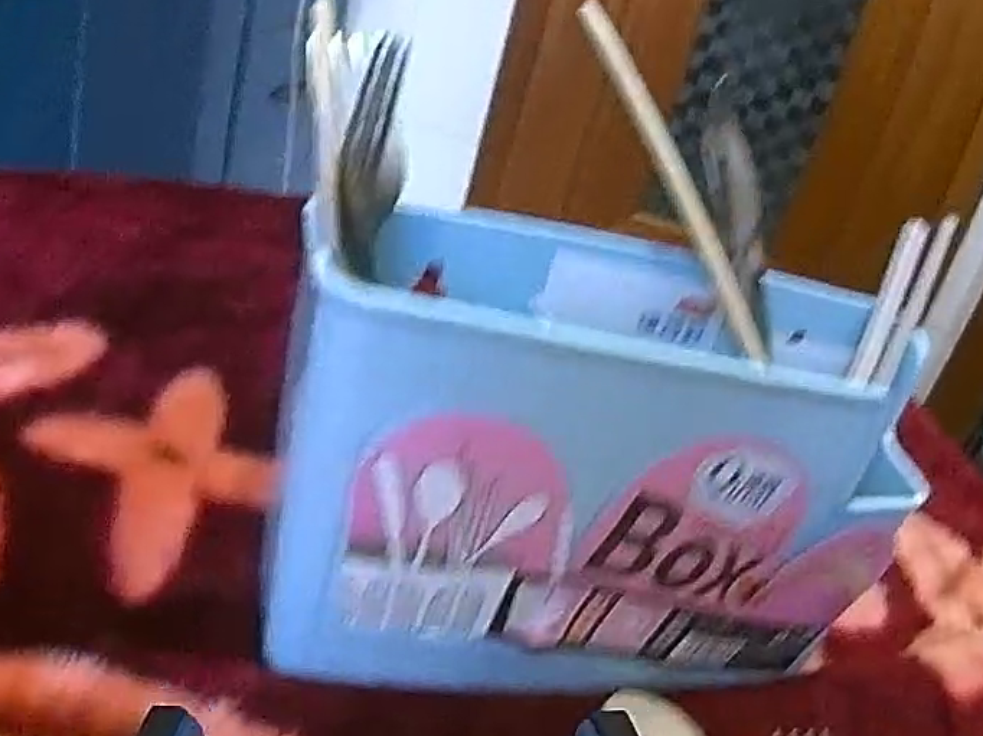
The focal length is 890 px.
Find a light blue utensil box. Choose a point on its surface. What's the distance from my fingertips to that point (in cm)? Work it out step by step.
Where the fingertips would meet: pixel (396, 730), depth ≈ 13.1 cm
Light blue utensil box: pixel (516, 497), depth ≈ 20.6 cm
Ahead = object depth − fingertip depth = 20.6 − 13.1 = 7.5 cm
Right of the fingertips ≈ 2.8 cm
Down from the fingertips ≈ -3.5 cm
Straight-line distance = √(ahead² + right² + down²) = √(7.5² + 2.8² + (-3.5)²) = 8.7 cm
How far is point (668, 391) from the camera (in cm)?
18.9
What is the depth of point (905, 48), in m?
1.134
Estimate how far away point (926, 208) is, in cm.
127.3
